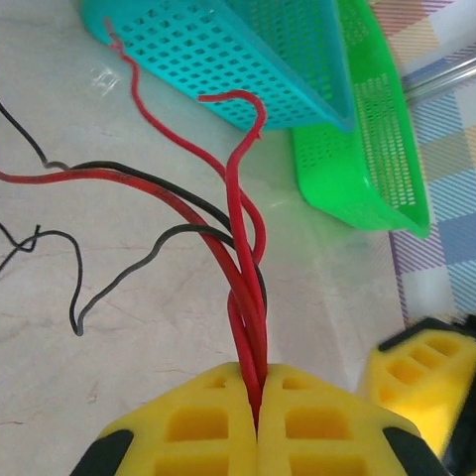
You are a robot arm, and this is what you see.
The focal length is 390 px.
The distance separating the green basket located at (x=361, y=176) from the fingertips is three hundred thirty-eight millimetres.
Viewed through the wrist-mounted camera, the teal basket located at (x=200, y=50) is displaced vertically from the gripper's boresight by seventy-two millimetres up.
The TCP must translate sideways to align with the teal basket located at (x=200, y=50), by thirty-seven millimetres to the left.
